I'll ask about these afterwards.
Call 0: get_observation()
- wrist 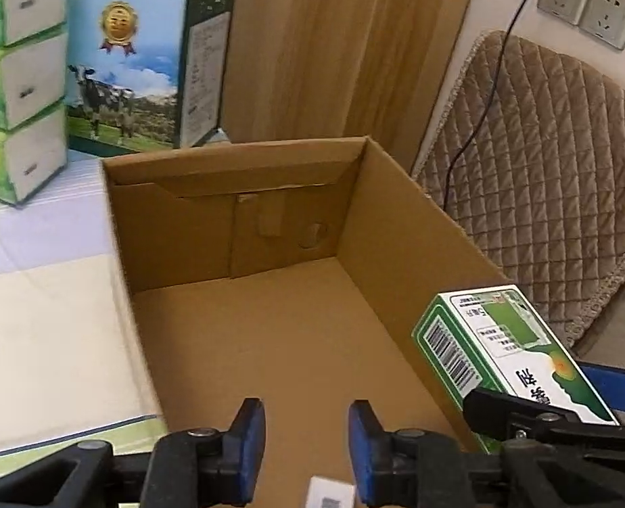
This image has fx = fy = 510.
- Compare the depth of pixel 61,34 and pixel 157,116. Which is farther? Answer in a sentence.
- Pixel 157,116, it's more distant.
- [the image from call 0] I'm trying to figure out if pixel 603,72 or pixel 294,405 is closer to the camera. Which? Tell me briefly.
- Pixel 294,405.
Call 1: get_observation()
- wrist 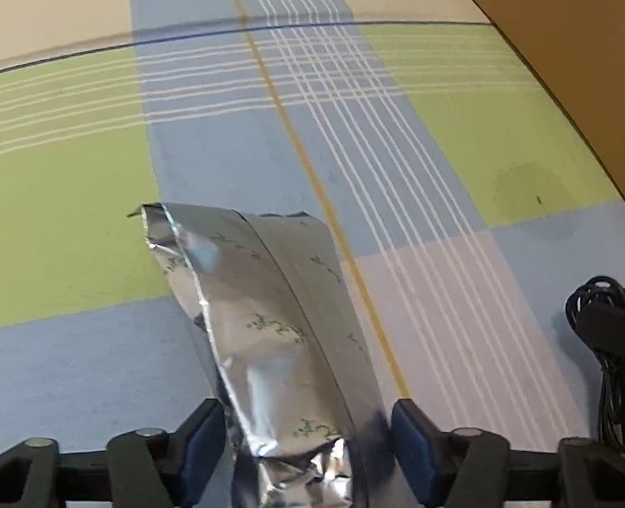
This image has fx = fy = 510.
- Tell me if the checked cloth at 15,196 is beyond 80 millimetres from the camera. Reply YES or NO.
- YES
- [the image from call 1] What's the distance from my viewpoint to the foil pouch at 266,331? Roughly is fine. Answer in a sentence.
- I'd say 124 millimetres.
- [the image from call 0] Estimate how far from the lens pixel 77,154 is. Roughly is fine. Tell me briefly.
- 543 millimetres.
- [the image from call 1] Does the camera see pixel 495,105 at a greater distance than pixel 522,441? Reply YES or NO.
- YES
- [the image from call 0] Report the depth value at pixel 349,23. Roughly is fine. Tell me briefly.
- 725 millimetres from the camera.
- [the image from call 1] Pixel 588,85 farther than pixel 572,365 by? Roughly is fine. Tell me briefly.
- Roughly 74 millimetres farther from the camera.
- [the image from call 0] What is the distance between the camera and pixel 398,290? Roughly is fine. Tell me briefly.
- Depth: 400 millimetres.
